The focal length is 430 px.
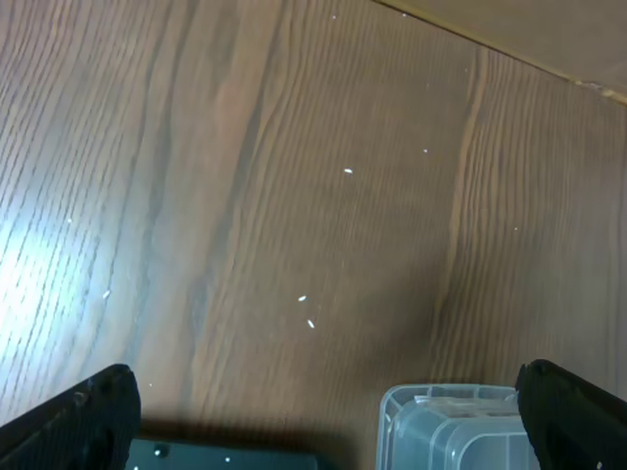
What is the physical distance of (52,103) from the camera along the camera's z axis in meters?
0.304

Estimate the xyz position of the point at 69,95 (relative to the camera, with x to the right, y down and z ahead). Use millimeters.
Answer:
(-175, -100, 308)

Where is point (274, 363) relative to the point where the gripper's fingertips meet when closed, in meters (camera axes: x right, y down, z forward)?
(-0.031, 0.064, 0.229)

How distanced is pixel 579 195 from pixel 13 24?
50.6cm

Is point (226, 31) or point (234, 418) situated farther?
point (226, 31)

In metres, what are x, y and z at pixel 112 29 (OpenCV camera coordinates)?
(-0.150, -0.154, 0.320)

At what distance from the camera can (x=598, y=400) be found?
0.233 ft

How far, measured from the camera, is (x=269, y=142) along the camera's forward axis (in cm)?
34.2

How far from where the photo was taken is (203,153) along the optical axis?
0.328m

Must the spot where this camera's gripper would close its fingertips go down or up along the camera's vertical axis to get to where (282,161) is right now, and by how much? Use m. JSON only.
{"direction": "up", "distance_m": 0.093}

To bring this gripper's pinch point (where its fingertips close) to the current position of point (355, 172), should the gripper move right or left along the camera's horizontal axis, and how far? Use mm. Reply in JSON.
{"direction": "right", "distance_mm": 34}

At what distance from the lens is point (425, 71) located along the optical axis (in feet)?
1.266

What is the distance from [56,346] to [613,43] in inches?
20.30

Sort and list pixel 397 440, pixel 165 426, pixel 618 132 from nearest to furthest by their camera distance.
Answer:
pixel 165 426 < pixel 397 440 < pixel 618 132

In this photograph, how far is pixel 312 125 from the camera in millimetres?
353

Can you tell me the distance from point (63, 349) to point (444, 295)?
296 millimetres

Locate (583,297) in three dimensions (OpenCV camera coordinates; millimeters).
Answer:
(266, 61, 407)

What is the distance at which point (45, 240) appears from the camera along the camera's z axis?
0.294m

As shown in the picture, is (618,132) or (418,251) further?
(618,132)

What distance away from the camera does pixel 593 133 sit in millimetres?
432

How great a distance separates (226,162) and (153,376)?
0.544 feet

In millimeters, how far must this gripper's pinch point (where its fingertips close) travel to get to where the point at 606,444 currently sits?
54

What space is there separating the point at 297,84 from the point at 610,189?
13.46 inches

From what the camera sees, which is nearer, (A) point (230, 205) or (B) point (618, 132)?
(A) point (230, 205)

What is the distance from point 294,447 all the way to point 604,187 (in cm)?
39.5

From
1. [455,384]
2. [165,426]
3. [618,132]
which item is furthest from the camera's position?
[618,132]

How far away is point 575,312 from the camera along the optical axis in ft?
1.320
